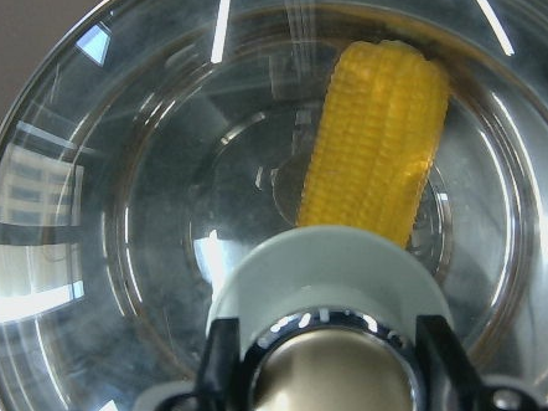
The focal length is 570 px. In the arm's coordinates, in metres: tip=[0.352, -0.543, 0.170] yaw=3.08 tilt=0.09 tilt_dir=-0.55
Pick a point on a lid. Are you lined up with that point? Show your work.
Lid: at (150, 154)
Spot straight below the gripper: (327, 347)
Gap right in the picture ≈ -0.080 m
Gap up in the picture ≈ 0.046 m
Picture right, in the arm's axes = (cos(yaw), sin(yaw)) = (cos(3.08), sin(3.08)) = (-0.998, 0.062)
Picture up, in the arm's axes = (-sin(yaw), cos(yaw)) = (-0.062, -0.998)
Move = gap right × picture right + gap up × picture up = -0.080 × (-0.998, 0.062) + 0.046 × (-0.062, -0.998) = (0.077, -0.051) m
Goal = tip + move = (0.352, -0.543) + (0.077, -0.051) = (0.429, -0.594) m
Length of the move = √(0.077² + (-0.051)²) = 0.092 m
Lined up (within 0.02 m)? 0.092 ≥ 0.02, so no
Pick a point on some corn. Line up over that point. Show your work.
Corn: at (378, 132)
Spot straight below the gripper: (327, 347)
Gap right in the picture ≈ 0.021 m
Gap up in the picture ≈ 0.056 m
Picture right, in the arm's axes = (cos(yaw), sin(yaw)) = (cos(3.08), sin(3.08)) = (-0.998, 0.062)
Picture up, in the arm's axes = (-sin(yaw), cos(yaw)) = (-0.062, -0.998)
Move = gap right × picture right + gap up × picture up = 0.021 × (-0.998, 0.062) + 0.056 × (-0.062, -0.998) = (-0.024, -0.055) m
Goal = tip + move = (0.352, -0.543) + (-0.024, -0.055) = (0.328, -0.598) m
Length of the move = √((-0.024)² + (-0.055)²) = 0.060 m
Lined up before moving (within 0.02 m)? 0.060 ≥ 0.02, so no
